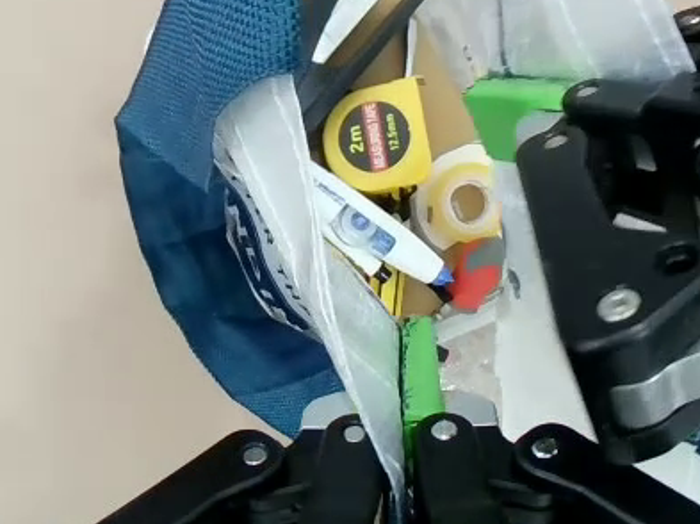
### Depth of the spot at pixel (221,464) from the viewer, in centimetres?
10.5cm

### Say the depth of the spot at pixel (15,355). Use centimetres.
37.3cm

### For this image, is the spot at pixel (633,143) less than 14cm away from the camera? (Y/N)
Y

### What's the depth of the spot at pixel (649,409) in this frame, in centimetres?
7.3cm

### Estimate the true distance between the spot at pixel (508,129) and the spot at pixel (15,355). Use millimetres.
350mm

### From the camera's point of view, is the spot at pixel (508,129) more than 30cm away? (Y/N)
N

